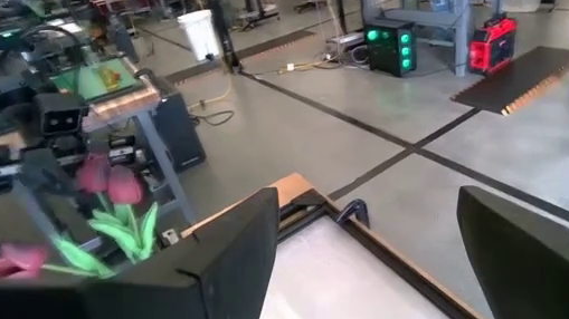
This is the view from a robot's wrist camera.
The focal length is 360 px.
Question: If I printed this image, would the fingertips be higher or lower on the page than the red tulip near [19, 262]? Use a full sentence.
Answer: In the image, the fingertips appear higher than the red tulip near [19, 262].

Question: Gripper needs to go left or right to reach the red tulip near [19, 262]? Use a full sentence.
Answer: With respect to the fingers, the red tulip near [19, 262] is located on the left.

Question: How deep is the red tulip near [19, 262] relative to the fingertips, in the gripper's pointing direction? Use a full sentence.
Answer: Measured along the approach axis, the fingertips are short of the red tulip near [19, 262] by 205 millimetres.

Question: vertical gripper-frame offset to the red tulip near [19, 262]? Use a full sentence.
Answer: The TCP, moving up or down in the tool frame to center on the red tulip near [19, 262], needs to go 190 millimetres down.

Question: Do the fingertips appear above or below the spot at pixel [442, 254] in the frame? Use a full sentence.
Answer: In the frame, the fingertips are above the spot at pixel [442, 254].

